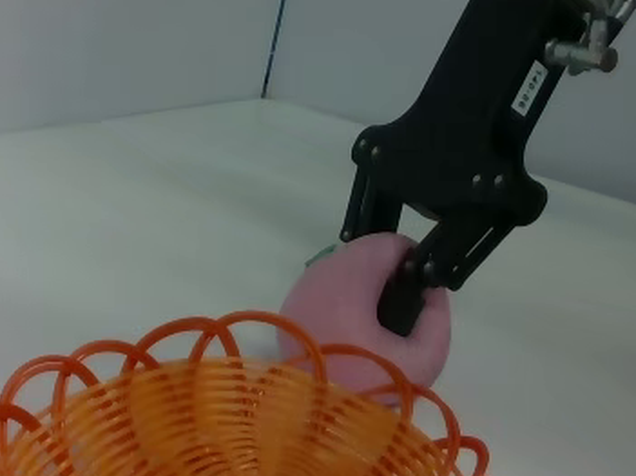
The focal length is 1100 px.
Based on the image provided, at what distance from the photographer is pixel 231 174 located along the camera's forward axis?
26.03 inches

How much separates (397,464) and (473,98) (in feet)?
0.43

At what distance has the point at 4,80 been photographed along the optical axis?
622 mm

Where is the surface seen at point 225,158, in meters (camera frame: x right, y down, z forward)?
(-0.058, -0.051, 0.695)

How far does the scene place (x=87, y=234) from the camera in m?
0.51

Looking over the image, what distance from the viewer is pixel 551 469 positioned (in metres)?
0.39

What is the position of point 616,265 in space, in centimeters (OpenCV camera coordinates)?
(16.8, 1.5, 64.9)

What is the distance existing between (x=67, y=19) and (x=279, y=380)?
1.243 ft

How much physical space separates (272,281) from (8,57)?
228mm

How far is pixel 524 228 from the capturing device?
0.68 m

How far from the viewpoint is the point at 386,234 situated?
398 mm

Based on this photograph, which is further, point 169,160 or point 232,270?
point 169,160

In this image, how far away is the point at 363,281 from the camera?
0.39m

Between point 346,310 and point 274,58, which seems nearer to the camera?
point 346,310

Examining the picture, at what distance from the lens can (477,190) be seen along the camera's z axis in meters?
0.37

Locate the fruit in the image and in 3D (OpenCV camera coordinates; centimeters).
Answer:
[336,301], at (0.6, 2.2, 38.8)

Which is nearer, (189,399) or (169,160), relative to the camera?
(189,399)
